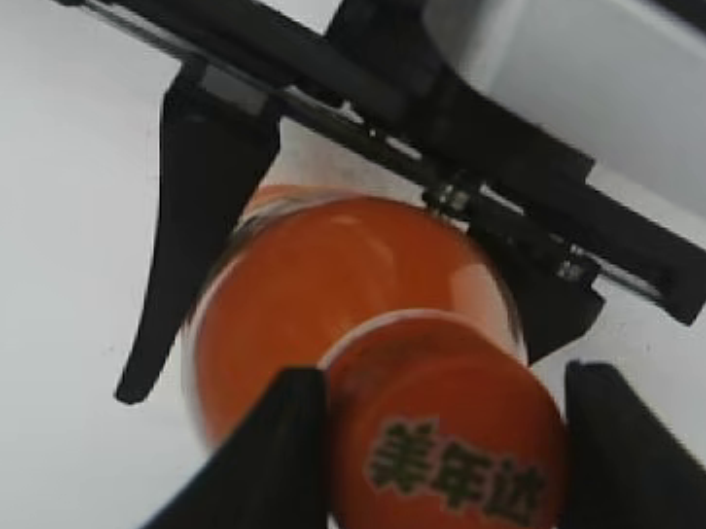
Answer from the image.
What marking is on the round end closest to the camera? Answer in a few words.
Dark Chinese characters reading 美年达
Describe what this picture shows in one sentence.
A close view of an orange bottle between the black parts of a gripper, over a plain white surface.
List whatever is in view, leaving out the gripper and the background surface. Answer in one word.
Bottle
